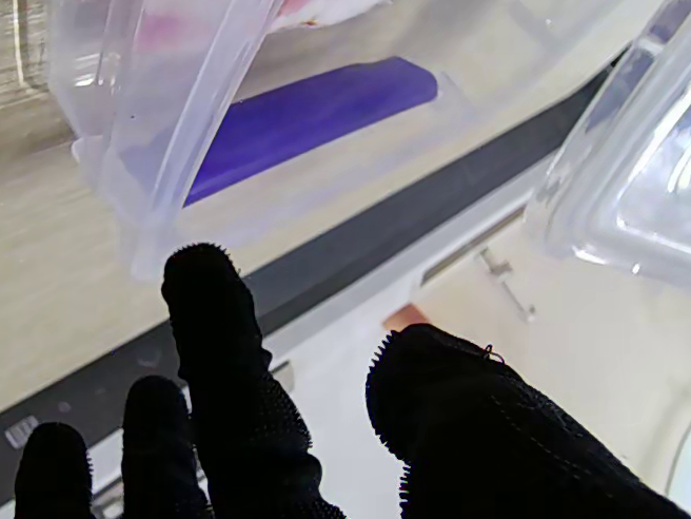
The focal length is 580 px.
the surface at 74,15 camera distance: 0.146 m.
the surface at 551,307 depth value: 0.771 m.
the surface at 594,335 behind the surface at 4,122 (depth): 0.621 m.
